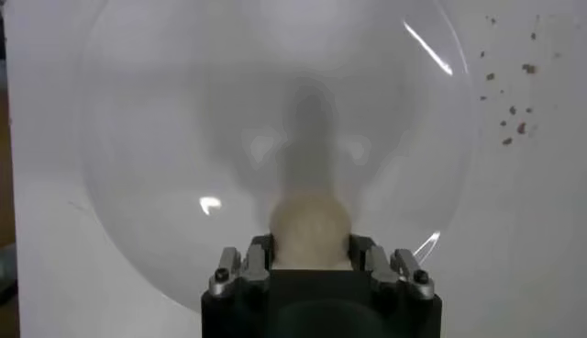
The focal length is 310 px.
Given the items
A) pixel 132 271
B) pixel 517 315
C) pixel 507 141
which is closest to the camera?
pixel 132 271

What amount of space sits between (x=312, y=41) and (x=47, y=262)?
0.282 metres

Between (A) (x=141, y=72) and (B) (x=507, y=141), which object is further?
(B) (x=507, y=141)

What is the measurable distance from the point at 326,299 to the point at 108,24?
0.763 feet

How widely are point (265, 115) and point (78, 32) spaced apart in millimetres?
155

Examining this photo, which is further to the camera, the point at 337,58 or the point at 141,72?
the point at 337,58

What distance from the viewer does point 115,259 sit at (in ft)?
0.830

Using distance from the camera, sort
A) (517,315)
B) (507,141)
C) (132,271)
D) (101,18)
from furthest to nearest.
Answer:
1. (517,315)
2. (507,141)
3. (132,271)
4. (101,18)

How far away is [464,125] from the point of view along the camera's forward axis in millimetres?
269

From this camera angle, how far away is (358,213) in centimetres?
27.0

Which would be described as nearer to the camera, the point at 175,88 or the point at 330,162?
the point at 175,88

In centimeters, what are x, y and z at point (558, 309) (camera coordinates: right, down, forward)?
(26.7, 14.0, 30.9)

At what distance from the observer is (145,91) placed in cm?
23.2

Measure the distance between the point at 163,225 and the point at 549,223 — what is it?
360 millimetres

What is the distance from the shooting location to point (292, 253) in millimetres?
218

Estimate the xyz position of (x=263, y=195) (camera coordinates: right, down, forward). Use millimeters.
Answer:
(-28, 19, 259)

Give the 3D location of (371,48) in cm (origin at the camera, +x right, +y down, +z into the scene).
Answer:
(6.2, -10.4, 25.4)

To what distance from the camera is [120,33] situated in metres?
0.218

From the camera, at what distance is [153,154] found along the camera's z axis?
24.1 centimetres

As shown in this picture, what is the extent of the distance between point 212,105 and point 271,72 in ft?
0.179

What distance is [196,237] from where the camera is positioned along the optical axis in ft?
0.834

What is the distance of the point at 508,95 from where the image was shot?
276mm

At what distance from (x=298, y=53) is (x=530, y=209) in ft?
0.869
